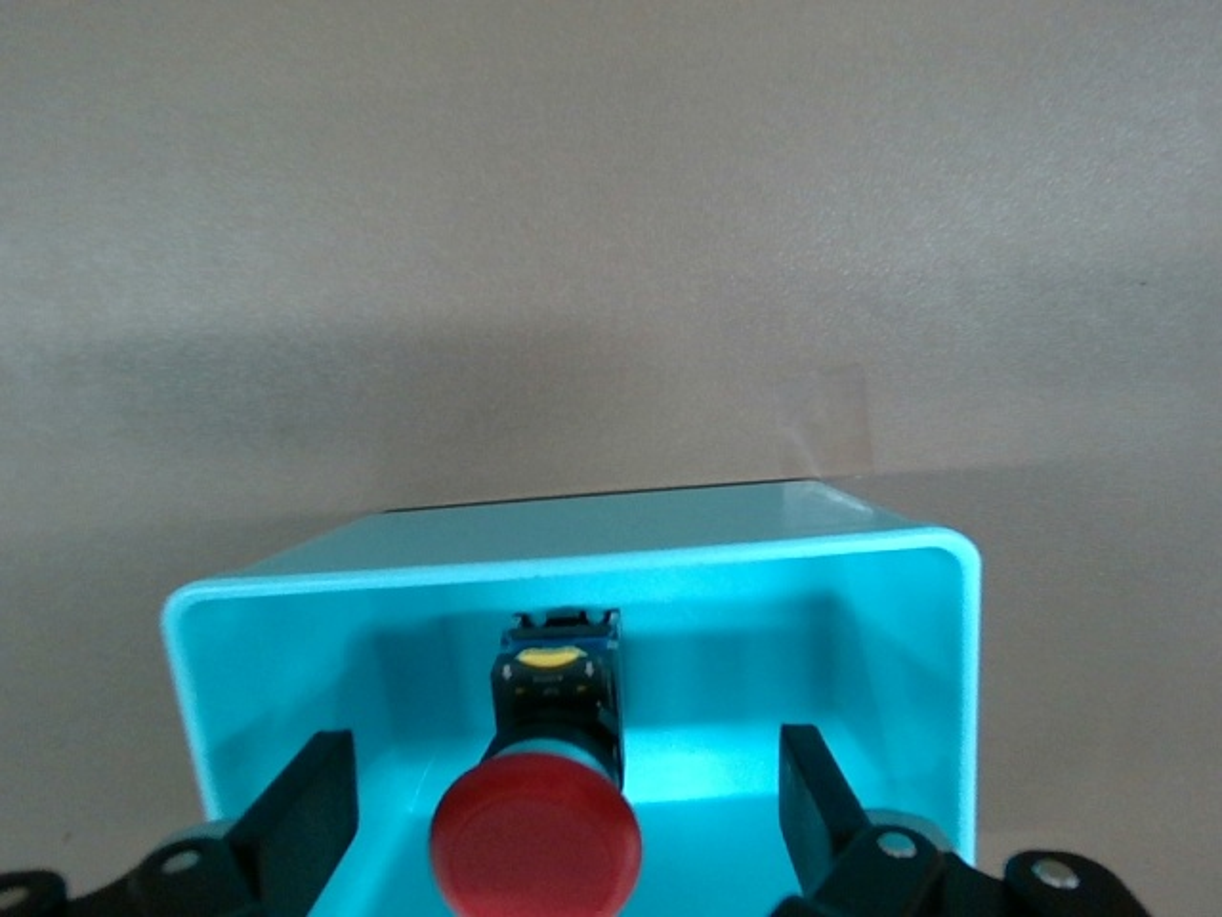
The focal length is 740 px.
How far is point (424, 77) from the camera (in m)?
0.176
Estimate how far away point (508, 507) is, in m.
0.191
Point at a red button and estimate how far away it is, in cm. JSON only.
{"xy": [537, 839], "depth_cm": 12.7}
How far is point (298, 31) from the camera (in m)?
0.174
